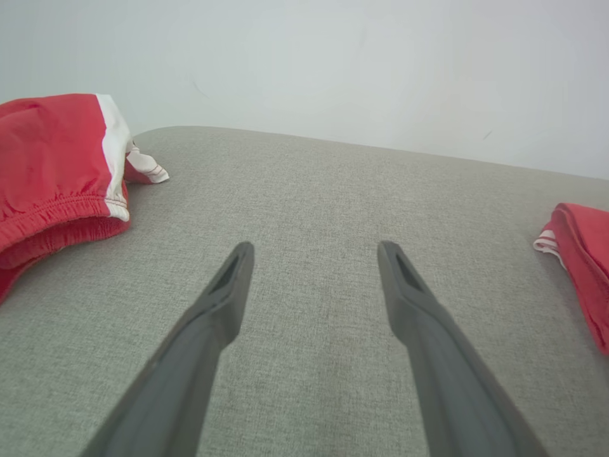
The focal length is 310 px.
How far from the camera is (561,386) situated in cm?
16.9

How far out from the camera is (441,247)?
25.3 cm

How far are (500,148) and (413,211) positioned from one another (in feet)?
1.44

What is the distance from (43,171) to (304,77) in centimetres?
48.4

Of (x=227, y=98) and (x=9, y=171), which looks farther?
(x=227, y=98)

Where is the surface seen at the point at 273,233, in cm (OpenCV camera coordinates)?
(-2.6, 0.5, 25.9)

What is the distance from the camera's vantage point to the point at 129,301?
0.667ft

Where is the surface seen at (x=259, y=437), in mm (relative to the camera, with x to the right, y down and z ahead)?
(-23, 108, 151)

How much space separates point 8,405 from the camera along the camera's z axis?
0.15 metres

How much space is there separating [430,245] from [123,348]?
235 millimetres

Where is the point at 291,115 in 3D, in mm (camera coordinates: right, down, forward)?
(-26, -229, 630)

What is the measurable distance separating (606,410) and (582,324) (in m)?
0.06

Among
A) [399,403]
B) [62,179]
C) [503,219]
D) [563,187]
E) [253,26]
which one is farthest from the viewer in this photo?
[253,26]

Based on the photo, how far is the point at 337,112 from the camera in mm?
613

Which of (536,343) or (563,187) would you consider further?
(563,187)

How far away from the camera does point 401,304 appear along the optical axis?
82mm

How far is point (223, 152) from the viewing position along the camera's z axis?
396mm

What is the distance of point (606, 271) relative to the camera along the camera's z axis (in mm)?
191

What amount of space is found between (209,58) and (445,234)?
0.56 meters

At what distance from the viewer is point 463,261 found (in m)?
0.24

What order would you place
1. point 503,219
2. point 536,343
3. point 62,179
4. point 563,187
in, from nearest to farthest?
1. point 536,343
2. point 62,179
3. point 503,219
4. point 563,187

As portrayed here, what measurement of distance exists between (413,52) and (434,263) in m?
0.46

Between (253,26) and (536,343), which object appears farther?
(253,26)
